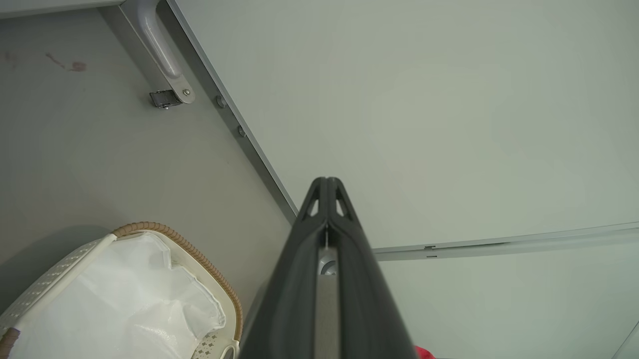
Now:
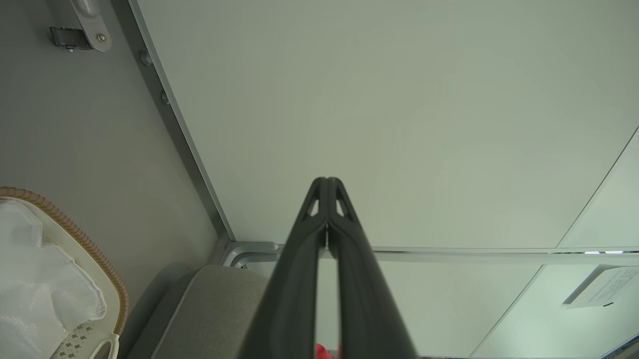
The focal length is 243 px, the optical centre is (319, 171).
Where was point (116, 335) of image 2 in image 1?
[236, 341]
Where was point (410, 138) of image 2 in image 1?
[487, 114]
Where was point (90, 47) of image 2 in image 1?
[179, 101]
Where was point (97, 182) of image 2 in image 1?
[202, 211]
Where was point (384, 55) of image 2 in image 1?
[439, 34]
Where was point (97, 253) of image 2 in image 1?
[213, 269]
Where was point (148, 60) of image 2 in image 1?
[223, 102]
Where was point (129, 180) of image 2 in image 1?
[225, 206]
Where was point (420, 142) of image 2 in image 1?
[500, 116]
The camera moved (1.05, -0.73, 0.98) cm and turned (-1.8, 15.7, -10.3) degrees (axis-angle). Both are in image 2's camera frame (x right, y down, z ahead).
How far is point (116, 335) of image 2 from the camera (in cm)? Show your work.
Same point in image 1: (236, 341)
Lens distortion: too large to triangulate
Depth: about 36.2 cm
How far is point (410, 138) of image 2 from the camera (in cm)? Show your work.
Same point in image 1: (487, 114)
Lens distortion: small
Without the rotation = (487, 114) rotated by (1.8, -15.7, 10.3) degrees = (410, 136)
Parallax in y = 136 - 138 = -2 px, too small to triangulate
Depth: about 59.5 cm
